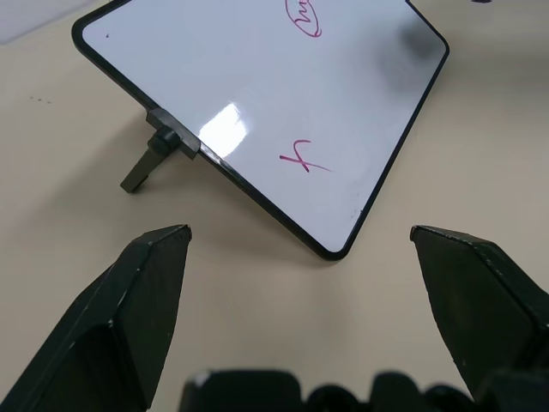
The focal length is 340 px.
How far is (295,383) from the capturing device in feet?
0.184

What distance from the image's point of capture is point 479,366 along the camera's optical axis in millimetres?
70

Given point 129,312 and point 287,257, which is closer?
point 129,312

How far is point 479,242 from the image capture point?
3.00 inches

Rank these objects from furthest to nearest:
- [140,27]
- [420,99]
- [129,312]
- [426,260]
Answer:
[420,99], [140,27], [426,260], [129,312]

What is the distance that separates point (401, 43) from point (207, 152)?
20.5 centimetres

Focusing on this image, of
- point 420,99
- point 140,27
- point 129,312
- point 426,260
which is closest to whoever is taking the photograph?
point 129,312

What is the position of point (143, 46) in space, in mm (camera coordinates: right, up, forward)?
(-65, 80, 166)

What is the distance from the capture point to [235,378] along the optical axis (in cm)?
5.5

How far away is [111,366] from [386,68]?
26.6 centimetres

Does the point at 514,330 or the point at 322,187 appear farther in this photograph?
the point at 322,187

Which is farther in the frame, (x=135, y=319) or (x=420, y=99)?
(x=420, y=99)

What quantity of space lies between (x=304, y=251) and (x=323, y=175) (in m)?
0.047

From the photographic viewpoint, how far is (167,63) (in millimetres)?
170

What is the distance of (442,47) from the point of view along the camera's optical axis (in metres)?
0.302

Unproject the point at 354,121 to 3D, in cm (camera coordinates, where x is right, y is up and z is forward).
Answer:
(5.4, 5.8, 22.6)

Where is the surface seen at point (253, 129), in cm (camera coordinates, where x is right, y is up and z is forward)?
(-1.1, 4.3, 18.5)

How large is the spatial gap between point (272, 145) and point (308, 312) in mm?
93

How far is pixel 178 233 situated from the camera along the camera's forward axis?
0.322ft

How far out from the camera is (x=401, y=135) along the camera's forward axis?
0.243 meters

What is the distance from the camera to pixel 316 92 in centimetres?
21.8

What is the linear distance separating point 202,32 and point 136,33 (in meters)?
0.036

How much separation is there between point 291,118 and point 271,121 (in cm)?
1.5
